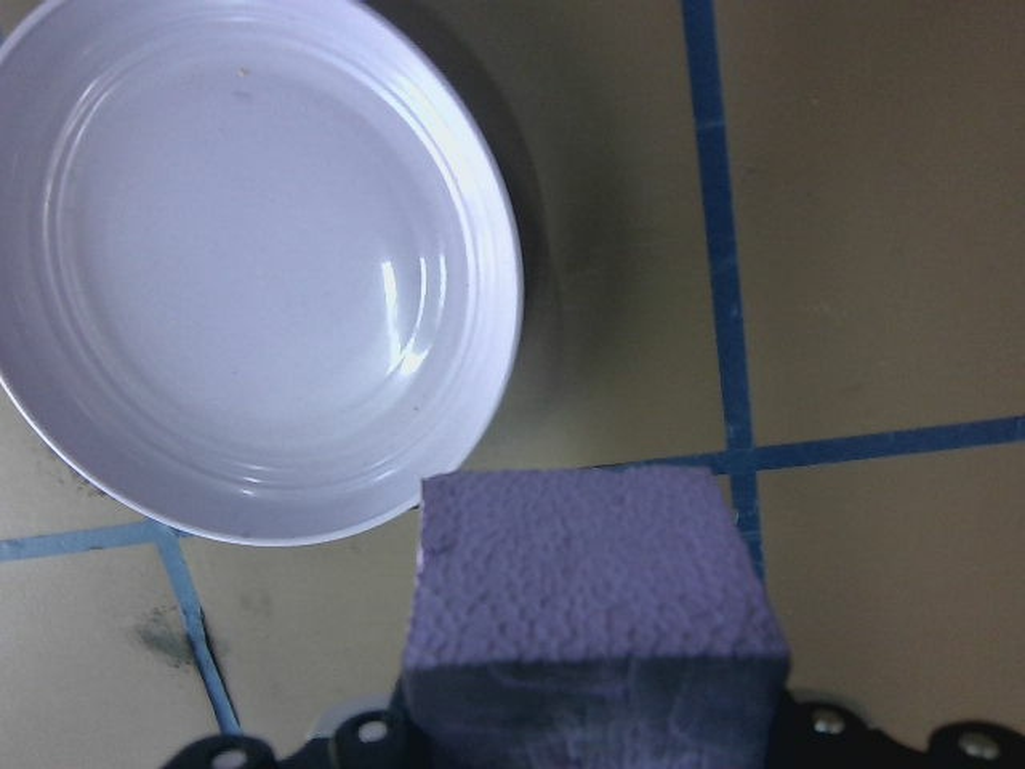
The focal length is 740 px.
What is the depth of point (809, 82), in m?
0.236
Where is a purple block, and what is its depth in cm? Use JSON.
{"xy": [596, 628], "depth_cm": 10.9}
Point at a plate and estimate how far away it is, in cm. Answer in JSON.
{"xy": [261, 279], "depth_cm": 27.0}
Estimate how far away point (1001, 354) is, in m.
0.258
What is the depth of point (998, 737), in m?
0.103
